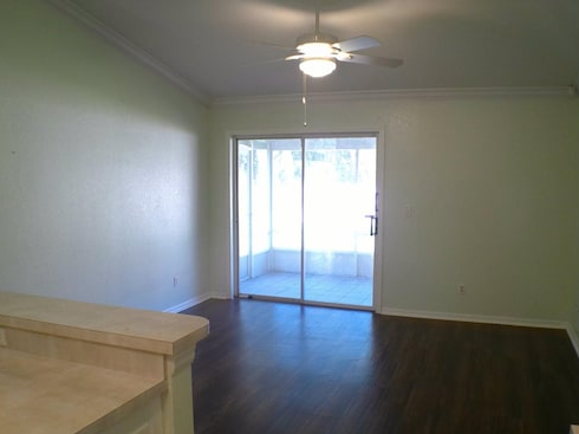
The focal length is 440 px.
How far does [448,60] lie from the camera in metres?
4.16

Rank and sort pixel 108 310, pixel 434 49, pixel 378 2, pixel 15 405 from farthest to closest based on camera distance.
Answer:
pixel 434 49 → pixel 378 2 → pixel 108 310 → pixel 15 405

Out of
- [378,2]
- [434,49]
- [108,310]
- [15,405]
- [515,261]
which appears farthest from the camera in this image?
[515,261]

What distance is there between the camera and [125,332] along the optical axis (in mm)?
1386

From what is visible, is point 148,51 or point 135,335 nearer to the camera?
point 135,335

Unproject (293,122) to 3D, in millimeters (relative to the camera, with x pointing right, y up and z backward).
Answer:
(47, 1143, -5411)

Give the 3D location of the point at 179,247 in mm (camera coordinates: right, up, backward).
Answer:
(-1282, -357, -5099)

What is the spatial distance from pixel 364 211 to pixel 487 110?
168 centimetres

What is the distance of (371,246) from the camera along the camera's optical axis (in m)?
5.37

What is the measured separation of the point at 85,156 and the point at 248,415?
2436mm

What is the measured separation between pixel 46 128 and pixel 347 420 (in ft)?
9.78

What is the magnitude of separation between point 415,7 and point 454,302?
126 inches

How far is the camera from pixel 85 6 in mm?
3413

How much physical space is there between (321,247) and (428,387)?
257 centimetres

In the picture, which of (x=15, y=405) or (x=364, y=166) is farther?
(x=364, y=166)

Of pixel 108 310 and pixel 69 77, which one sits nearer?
pixel 108 310

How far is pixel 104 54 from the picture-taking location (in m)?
3.84

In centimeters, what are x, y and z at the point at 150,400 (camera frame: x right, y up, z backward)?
(-42, -55, -132)

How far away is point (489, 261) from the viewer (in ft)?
16.0

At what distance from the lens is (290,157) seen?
18.5 ft

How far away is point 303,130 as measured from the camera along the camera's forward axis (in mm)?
5397

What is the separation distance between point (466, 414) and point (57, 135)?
3546mm

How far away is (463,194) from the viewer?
16.1 feet
